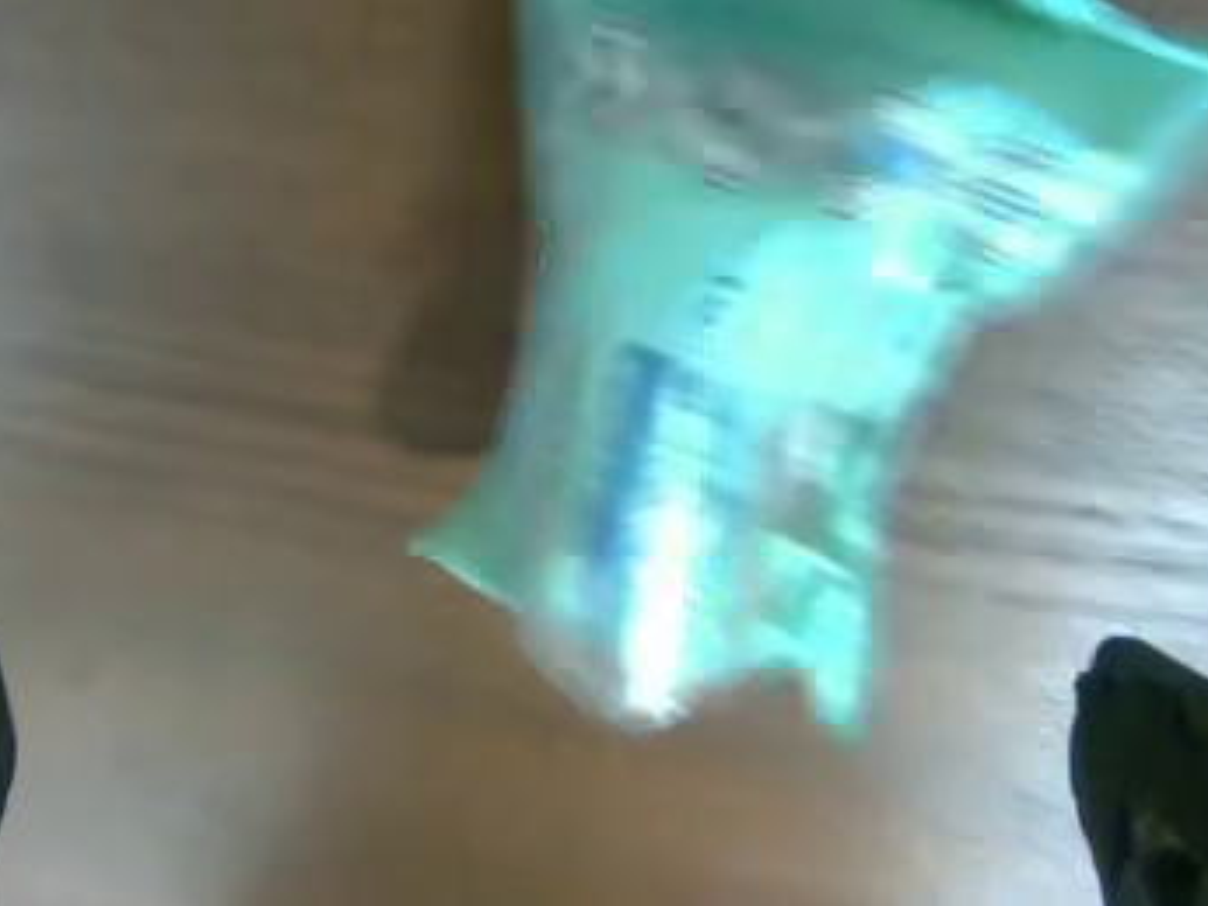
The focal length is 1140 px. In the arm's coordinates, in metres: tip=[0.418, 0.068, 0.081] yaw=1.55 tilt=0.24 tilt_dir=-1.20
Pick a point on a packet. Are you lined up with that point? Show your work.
Packet: at (821, 418)
Spot straight below the gripper: (607, 415)
Error right in the picture ~ 0.023 m
Error up in the picture ~ 0.000 m
Picture right, in the arm's axes = (cos(yaw), sin(yaw)) = (cos(1.55), sin(1.55)) = (0.021, 1.000)
Picture up, in the arm's axes = (-sin(yaw), cos(yaw)) = (-1.000, 0.021)
Move = error right * picture right + error up * picture up = 0.023 * (0.021, 1.000) + 0.000 * (-1.000, 0.021) = (0.000, 0.023) m
Target = tip + move = (0.418, 0.068) + (0.000, 0.023) = (0.418, 0.091) m
Length of the move = sqrt(0.000**2 + 0.023**2) = 0.023 m
Lined up (within 0.02 m)? 0.023 >= 0.02, so no
